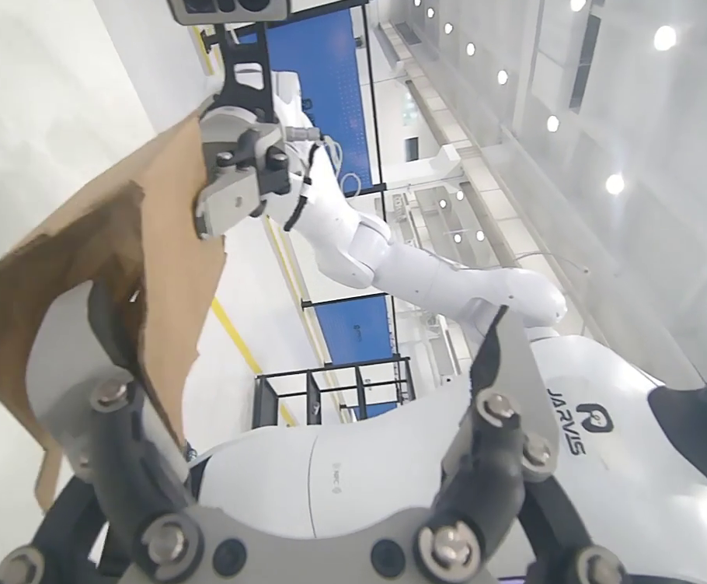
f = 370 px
Prompt: Tell me the distance from the camera to the carton at (173, 268). Use a full sentence.
Response: Seen from the camera, the carton at (173, 268) lies at a depth of 0.13 m.

Prompt: Between pixel (297, 441) and pixel (335, 26), which is further from where the shot was taken? Use a full sentence.
Response: Given pixel (335, 26) and pixel (297, 441), the farther one from the lens is pixel (335, 26).

Prompt: Out of pixel (177, 44) and pixel (579, 98), which is closer in? Use a full sentence.
Response: Out of pixel (177, 44) and pixel (579, 98), closest to the camera is pixel (177, 44).

